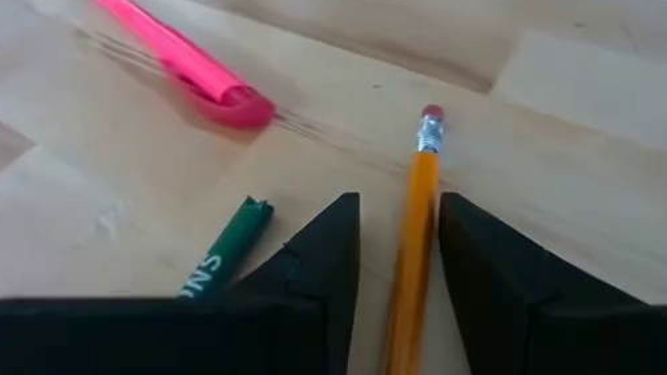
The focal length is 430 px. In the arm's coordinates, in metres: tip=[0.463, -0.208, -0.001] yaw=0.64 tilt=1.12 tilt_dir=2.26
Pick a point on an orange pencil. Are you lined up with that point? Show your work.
Orange pencil: pixel (413, 225)
Where the gripper would land, going straight down: (406, 216)
Gap right in the picture ≈ 0.001 m
Gap up in the picture ≈ -0.005 m
Picture right, in the arm's axes = (cos(yaw), sin(yaw)) = (cos(0.64), sin(0.64)) = (0.802, 0.597)
Picture up, in the arm's axes = (-sin(yaw), cos(yaw)) = (-0.597, 0.802)
Move = gap right × picture right + gap up × picture up = 0.001 × (0.802, 0.597) + (-0.005) × (-0.597, 0.802) = (0.004, -0.003) m
Goal = tip + move = (0.463, -0.208) + (0.004, -0.003) = (0.467, -0.211) m
Distance to move = √(0.004² + (-0.003)²) = 0.005 m
Lined up (within 0.02 m)? 0.005 < 0.02, so yes
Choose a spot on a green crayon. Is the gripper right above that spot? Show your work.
Green crayon: pixel (222, 257)
Where the gripper would land, going straight down: (406, 216)
Gap right in the picture ≈ -0.044 m
Gap up in the picture ≈ -0.012 m
Picture right, in the arm's axes = (cos(yaw), sin(yaw)) = (cos(0.64), sin(0.64)) = (0.802, 0.597)
Picture up, in the arm's axes = (-sin(yaw), cos(yaw)) = (-0.597, 0.802)
Move = gap right × picture right + gap up × picture up = -0.044 × (0.802, 0.597) + (-0.012) × (-0.597, 0.802) = (-0.028, -0.036) m
Goal = tip + move = (0.463, -0.208) + (-0.028, -0.036) = (0.435, -0.244) m
Distance to move = √((-0.028)² + (-0.036)²) = 0.046 m
Lined up (within 0.02 m)? 0.046 ≥ 0.02, so no
